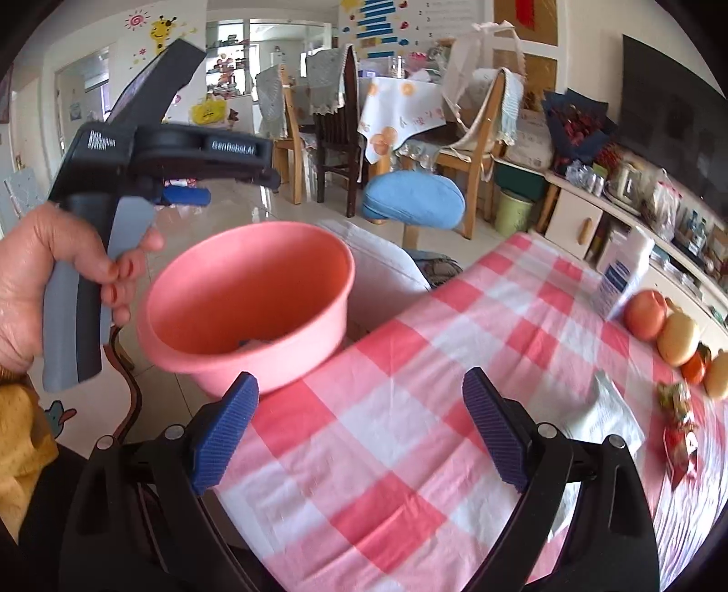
Does the camera see the spot at pixel (x=426, y=232) from a shorter distance than the spot at pixel (x=174, y=262)? Answer yes or no. Answer: No
Less than 0.18 m from the camera: is that where the spot at pixel (x=216, y=324) is? Answer yes or no. Answer: No
Give the depth of the spot at pixel (x=169, y=142) relative to the camera. Answer: 0.098 m
